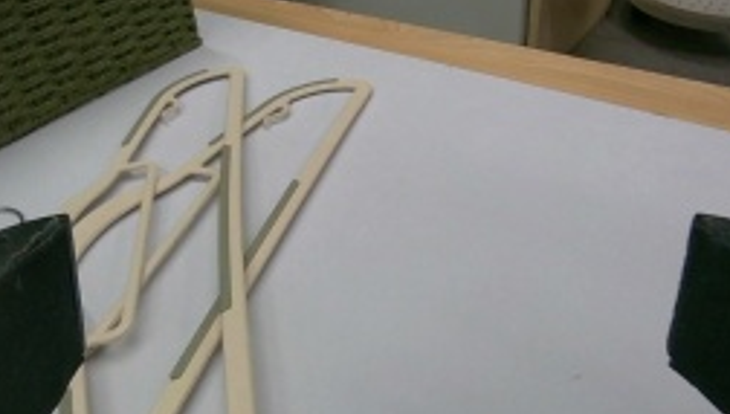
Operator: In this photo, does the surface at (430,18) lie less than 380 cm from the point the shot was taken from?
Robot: Yes.
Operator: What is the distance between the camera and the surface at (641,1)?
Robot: Roughly 178.8 cm.
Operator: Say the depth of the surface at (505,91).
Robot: Roughly 45.0 cm.
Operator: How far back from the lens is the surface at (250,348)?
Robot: Roughly 28.4 cm.
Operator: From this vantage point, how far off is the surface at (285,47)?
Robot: Roughly 53.8 cm.
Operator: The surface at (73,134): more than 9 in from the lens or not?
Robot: Yes.
